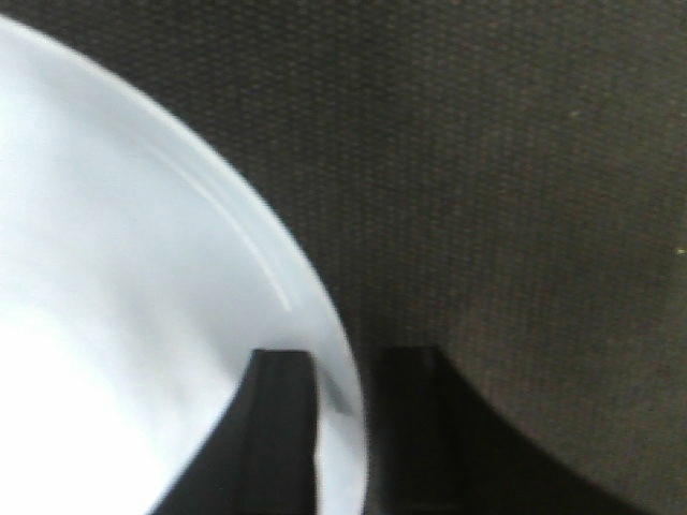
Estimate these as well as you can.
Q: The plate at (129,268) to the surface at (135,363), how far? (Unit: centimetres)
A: 2.1
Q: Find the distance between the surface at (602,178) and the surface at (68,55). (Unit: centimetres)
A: 10.5
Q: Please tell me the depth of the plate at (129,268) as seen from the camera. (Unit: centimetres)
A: 10.5
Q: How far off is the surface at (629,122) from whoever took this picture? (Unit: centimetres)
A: 10.8
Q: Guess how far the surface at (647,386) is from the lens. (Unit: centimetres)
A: 12.1
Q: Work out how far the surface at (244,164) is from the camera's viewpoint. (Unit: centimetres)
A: 10.4
